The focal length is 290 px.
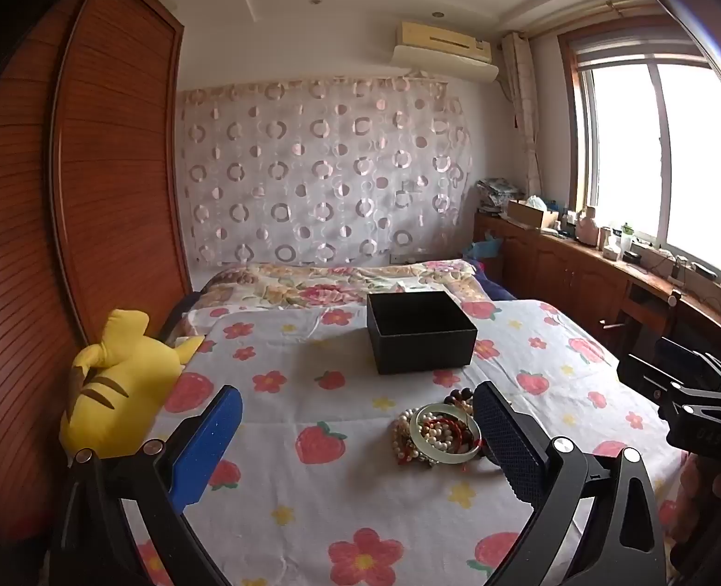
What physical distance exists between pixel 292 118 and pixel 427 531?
2.249 metres

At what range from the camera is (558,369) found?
1.092 feet

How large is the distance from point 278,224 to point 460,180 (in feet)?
4.912

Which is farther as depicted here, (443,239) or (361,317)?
(443,239)

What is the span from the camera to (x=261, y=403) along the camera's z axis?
29.6cm

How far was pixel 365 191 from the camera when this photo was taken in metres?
2.075

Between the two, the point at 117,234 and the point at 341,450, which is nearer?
the point at 341,450

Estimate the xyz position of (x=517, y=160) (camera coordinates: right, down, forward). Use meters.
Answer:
(1.336, -1.142, 1.982)

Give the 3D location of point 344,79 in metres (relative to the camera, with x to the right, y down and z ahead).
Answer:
(-0.115, -1.613, 1.703)

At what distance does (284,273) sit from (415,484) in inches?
52.50

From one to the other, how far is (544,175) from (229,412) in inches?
97.86

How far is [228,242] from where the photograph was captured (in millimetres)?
2044

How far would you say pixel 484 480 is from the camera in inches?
7.77

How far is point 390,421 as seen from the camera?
0.905 ft

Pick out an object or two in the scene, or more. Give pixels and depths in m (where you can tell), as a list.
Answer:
- yellow plush toy [121,384]: 0.411 m
- open black box [421,331]
- pale jade bangle [444,434]

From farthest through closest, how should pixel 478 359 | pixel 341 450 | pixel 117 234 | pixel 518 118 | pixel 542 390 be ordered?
pixel 518 118, pixel 117 234, pixel 478 359, pixel 542 390, pixel 341 450

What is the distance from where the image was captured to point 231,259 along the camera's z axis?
2.097 meters

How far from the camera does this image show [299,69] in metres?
1.630
